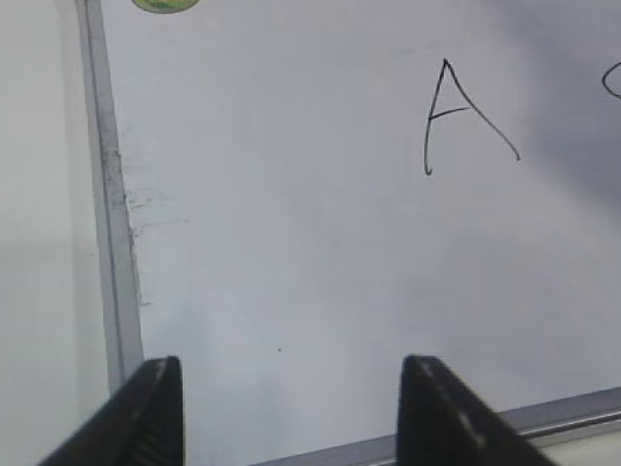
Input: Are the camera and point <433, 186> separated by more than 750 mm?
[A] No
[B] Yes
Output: A
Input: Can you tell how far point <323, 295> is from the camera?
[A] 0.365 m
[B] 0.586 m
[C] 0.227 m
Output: A
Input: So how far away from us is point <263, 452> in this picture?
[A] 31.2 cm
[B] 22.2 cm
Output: A
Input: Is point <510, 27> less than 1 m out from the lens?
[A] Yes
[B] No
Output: A
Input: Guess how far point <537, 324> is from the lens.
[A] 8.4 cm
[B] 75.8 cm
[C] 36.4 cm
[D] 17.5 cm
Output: C
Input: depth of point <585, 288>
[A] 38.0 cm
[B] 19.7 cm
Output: A
